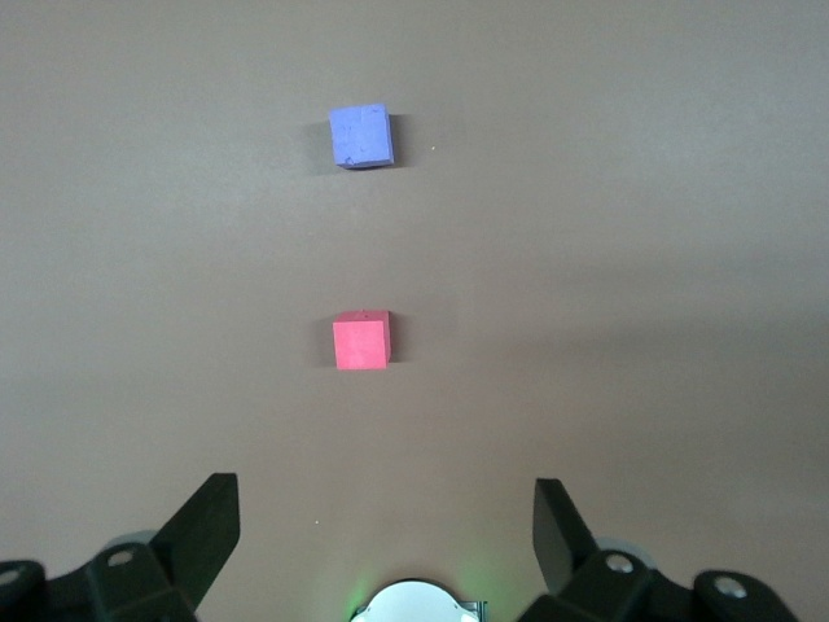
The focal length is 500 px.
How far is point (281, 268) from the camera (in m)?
0.641
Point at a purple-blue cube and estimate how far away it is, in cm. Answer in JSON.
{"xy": [362, 136], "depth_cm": 55.0}
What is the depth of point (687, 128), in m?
0.588
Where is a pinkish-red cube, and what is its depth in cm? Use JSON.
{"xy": [362, 342], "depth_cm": 59.8}
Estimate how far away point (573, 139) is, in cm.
59.6
